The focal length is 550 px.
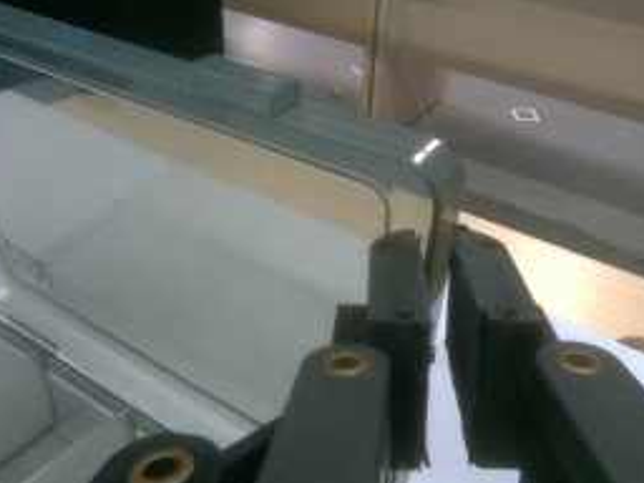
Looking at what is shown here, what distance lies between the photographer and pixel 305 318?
184 millimetres

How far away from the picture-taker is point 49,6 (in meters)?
1.239

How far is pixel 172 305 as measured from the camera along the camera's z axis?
215mm

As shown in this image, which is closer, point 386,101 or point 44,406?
point 44,406

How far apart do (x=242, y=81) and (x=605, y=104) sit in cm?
144.2

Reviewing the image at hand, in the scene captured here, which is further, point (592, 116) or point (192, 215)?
point (592, 116)

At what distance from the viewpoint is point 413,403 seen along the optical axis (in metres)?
0.080

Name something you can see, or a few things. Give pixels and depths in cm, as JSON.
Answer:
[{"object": "lid", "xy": [164, 189], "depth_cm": 18.8}]

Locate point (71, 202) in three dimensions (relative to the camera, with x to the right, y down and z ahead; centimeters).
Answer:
(-9.2, -1.4, 21.4)

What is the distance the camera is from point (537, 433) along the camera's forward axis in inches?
2.80

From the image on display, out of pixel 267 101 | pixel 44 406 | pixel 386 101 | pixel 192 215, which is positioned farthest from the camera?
pixel 386 101

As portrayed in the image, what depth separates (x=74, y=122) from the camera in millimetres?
191

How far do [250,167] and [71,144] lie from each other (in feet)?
0.254

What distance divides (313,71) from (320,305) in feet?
7.193

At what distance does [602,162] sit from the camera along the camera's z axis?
5.808 feet

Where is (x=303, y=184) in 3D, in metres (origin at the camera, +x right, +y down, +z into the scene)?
(-0.005, -0.015, 0.146)

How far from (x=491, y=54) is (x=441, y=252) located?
1470 mm

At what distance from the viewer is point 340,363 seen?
72mm
